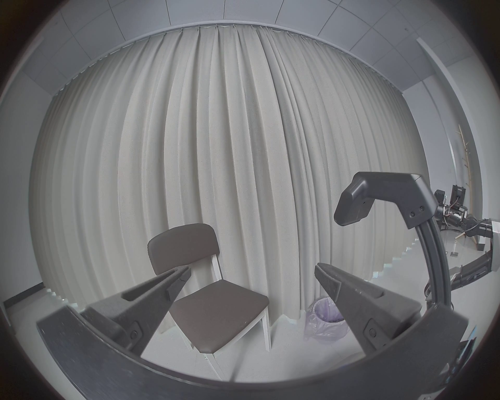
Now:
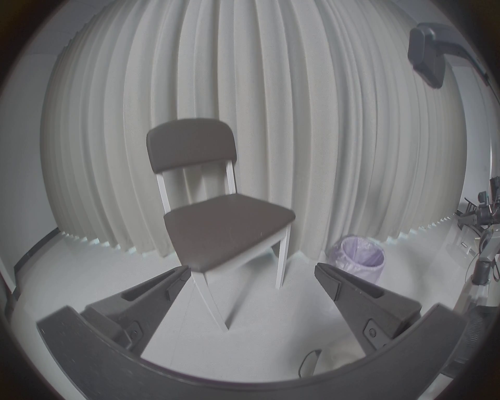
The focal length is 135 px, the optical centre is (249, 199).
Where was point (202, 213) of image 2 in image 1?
[200, 306]
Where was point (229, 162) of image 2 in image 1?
[214, 255]
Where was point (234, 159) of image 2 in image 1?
[218, 253]
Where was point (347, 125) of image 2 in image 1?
[304, 215]
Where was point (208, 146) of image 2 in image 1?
[197, 248]
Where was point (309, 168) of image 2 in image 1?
[279, 252]
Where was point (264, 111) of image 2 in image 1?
[239, 214]
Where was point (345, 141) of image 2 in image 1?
[305, 227]
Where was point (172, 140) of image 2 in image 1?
[168, 248]
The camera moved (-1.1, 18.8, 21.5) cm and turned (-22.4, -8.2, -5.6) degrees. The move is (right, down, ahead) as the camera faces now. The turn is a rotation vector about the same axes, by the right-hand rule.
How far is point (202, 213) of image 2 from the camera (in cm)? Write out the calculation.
Same point in image 1: (200, 306)
Lens distortion: too large to triangulate
Depth by eye ≈ 46.3 cm
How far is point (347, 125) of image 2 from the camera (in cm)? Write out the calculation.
Same point in image 1: (304, 215)
Lens distortion: too large to triangulate
Depth by eye ≈ 50.2 cm
